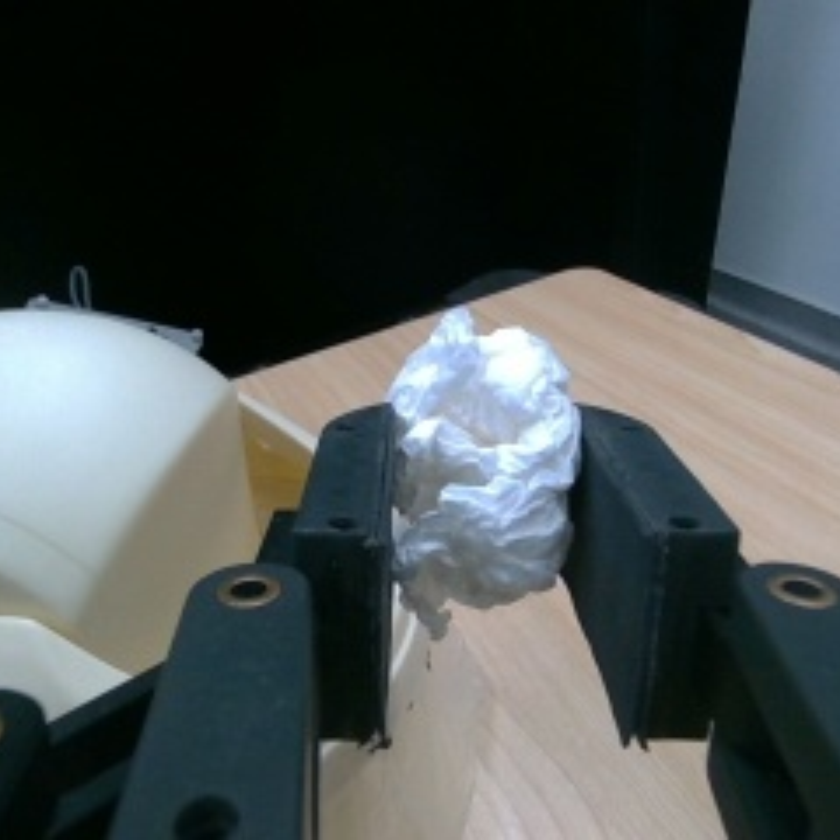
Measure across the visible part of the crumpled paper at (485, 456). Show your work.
Physical size: about 3.8 cm
Edge pixels: (481, 336), (492, 605)
Apparent size = sqrt((492 - 481)^2 + (605 - 336)^2) = 269 px
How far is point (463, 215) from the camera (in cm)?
133.1
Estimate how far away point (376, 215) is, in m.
1.23
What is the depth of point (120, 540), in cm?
15.4
